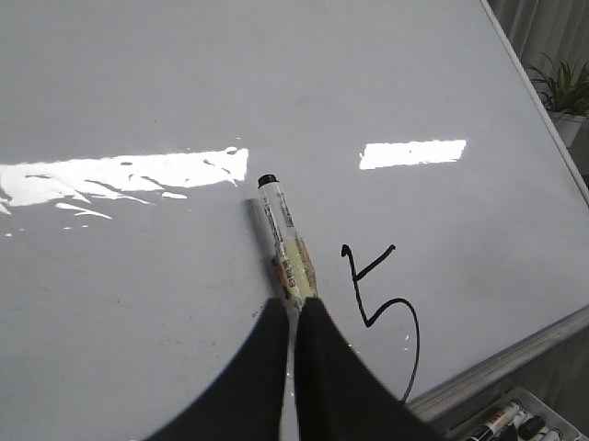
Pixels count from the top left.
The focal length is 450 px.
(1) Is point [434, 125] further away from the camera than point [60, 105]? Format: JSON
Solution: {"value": true}
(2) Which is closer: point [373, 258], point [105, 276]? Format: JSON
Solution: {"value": "point [105, 276]"}
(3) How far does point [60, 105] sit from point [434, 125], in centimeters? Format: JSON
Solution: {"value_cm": 34.9}
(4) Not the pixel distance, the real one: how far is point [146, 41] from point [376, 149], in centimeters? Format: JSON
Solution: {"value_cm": 21.0}
